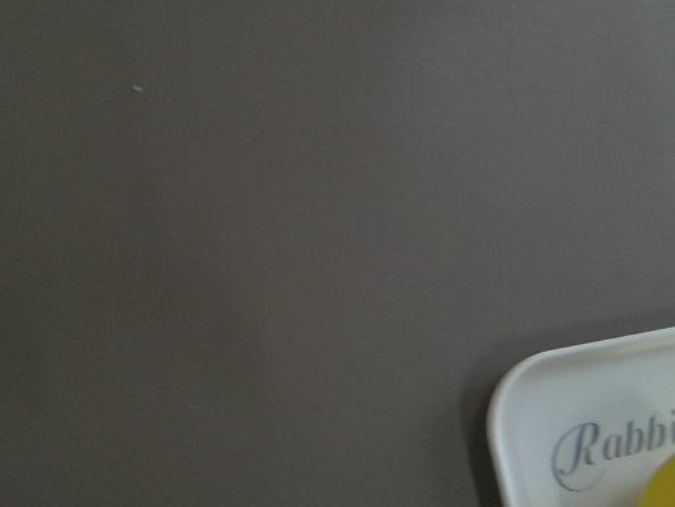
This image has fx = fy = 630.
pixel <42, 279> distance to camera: 254 mm
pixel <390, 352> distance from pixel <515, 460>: 72 mm
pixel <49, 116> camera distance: 263 mm
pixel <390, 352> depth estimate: 269 mm
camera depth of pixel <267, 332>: 263 mm
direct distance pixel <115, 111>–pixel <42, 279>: 75 mm
